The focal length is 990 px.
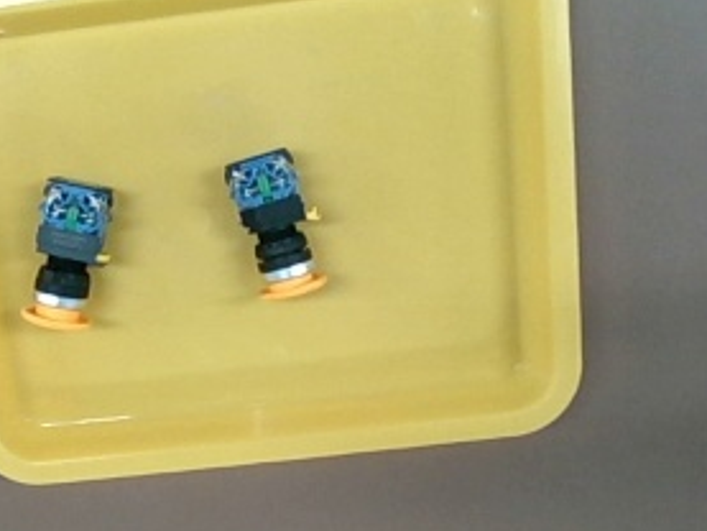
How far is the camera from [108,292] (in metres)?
0.537

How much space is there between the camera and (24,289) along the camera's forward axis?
1.739 ft

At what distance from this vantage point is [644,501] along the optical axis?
1.951ft

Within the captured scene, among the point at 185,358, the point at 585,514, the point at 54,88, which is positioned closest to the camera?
the point at 54,88

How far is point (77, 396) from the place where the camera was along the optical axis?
546 mm

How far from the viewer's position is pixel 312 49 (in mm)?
529

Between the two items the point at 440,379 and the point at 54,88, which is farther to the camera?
the point at 440,379

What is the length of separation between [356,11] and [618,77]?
14.2 centimetres

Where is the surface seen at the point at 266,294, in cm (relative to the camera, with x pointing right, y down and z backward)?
(-4.7, 1.6, -52.1)

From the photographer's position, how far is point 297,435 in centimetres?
54.0

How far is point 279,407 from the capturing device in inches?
21.97

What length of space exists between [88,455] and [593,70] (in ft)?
1.114

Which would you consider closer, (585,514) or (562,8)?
(562,8)

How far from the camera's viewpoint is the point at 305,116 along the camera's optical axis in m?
0.535

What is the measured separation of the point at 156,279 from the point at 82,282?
4.5cm

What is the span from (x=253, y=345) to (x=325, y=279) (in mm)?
63

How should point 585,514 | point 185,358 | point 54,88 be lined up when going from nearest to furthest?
point 54,88 < point 185,358 < point 585,514

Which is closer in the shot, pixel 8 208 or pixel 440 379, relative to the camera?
pixel 8 208

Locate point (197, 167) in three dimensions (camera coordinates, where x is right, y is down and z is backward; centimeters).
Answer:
(-8.5, -5.3, -53.2)

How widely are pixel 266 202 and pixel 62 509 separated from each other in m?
0.220

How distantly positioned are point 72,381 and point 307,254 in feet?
0.506

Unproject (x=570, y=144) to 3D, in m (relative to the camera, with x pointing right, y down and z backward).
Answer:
(0.107, -0.061, -0.530)

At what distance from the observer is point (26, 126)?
1.692ft
